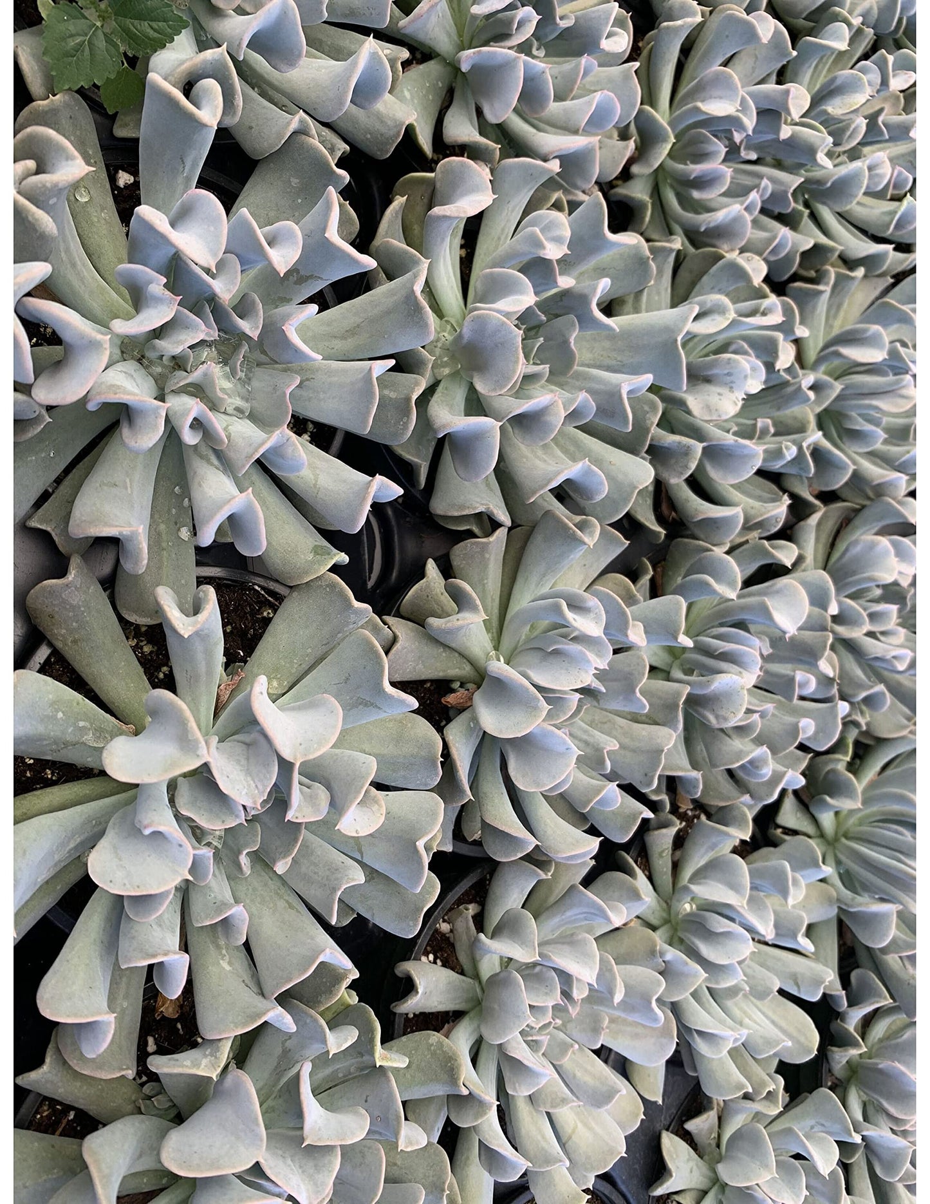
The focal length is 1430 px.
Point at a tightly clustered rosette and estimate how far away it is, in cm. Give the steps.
Pixel: (197, 347)
Edges: (149, 77), (279, 578)
Size in the image = sqrt((279 - 149)^2 + (578 - 77)^2) = 518 px
Actual size ≈ 19.0 cm
Depth = focal length * actual size / size in the image = 1430 * 19.0 / 518 = 52.5 cm
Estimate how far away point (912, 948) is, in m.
0.794
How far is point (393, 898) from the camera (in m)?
0.587
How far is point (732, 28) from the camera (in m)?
0.692
